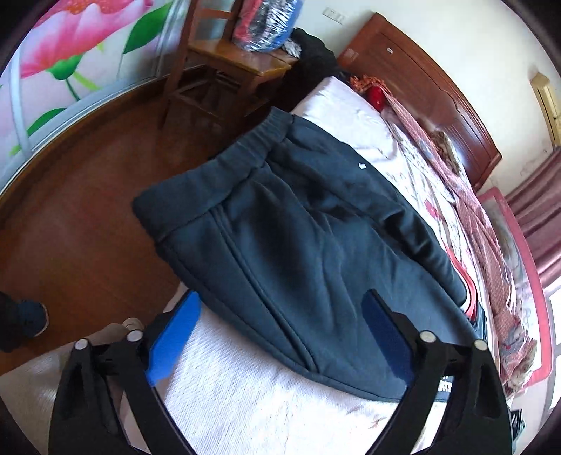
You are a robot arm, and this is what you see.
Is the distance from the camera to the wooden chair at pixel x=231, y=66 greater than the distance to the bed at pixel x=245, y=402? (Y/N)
Y
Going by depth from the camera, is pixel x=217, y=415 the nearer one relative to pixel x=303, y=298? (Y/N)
Y
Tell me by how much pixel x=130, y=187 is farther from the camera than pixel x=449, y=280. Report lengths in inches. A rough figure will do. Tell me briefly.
Around 14 inches, I think.
